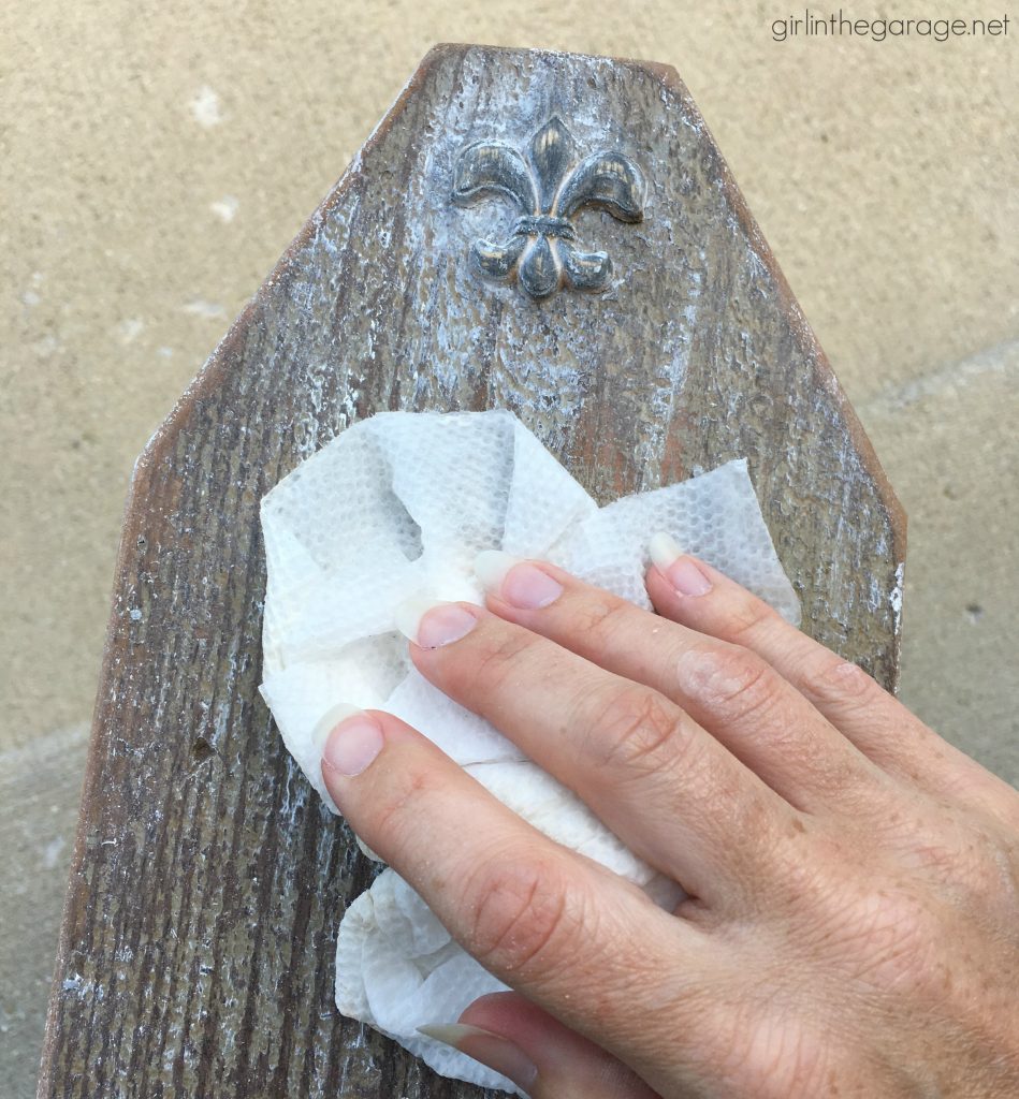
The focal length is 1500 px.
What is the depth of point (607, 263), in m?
0.32
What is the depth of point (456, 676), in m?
0.29
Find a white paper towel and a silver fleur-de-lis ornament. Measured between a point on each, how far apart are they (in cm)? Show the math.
White paper towel: at (361, 658), depth ~ 29.9 cm
Silver fleur-de-lis ornament: at (548, 207), depth ~ 32.2 cm
Gap across the image ~ 10.3 cm
Depth gap = 32.2 - 29.9 = 2.3 cm
Total distance = sqrt(gap across the image**2 + depth gap**2) = sqrt(10.3**2 + 2.3**2) = 10.6 cm
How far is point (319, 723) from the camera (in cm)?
28.7
